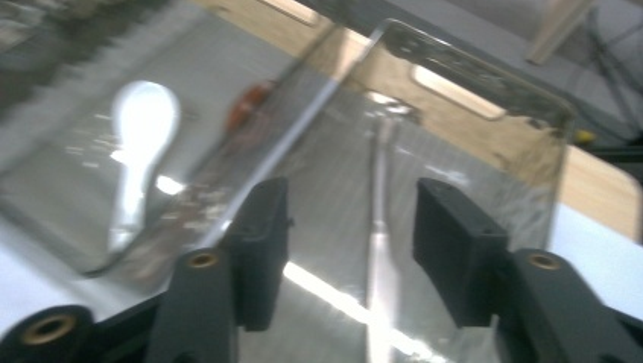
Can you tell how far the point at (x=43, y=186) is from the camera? 0.235 m
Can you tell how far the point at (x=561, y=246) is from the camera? 0.267 m
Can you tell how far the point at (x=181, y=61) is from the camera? 0.302 m
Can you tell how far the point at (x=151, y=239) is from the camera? 0.171 m
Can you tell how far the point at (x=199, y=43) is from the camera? 0.314 m
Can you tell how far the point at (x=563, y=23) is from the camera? 1.167 m
